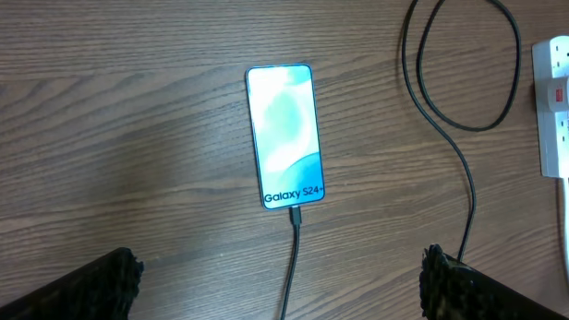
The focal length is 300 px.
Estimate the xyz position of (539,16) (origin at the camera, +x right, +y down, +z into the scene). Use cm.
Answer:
(38.2, -21.6, 44.6)

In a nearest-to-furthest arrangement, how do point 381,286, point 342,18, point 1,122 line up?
point 1,122 < point 342,18 < point 381,286

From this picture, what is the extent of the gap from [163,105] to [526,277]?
1.916 ft

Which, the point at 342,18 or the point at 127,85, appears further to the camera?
the point at 342,18

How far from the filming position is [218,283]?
1.094ft

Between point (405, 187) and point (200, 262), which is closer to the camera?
point (200, 262)

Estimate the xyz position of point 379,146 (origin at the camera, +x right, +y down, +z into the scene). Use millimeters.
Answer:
(120, -18, 381)

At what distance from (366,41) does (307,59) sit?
8.2cm

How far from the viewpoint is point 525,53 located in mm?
443

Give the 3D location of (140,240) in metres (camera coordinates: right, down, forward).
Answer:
(-0.148, 0.083, 0.308)

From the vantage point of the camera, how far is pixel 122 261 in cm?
8.8

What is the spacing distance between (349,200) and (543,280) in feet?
1.258

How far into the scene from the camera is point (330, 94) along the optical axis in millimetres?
358

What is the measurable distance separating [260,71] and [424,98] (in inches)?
8.74

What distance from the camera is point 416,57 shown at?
389mm

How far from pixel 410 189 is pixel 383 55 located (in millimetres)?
177

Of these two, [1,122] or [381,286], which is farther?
[381,286]

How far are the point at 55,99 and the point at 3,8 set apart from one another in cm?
8.6

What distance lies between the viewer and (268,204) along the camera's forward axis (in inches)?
13.24

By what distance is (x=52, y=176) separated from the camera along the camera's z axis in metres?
0.282

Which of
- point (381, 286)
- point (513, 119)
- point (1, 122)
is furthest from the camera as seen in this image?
point (513, 119)

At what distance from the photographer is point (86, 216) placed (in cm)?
29.2

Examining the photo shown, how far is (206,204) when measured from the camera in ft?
1.065
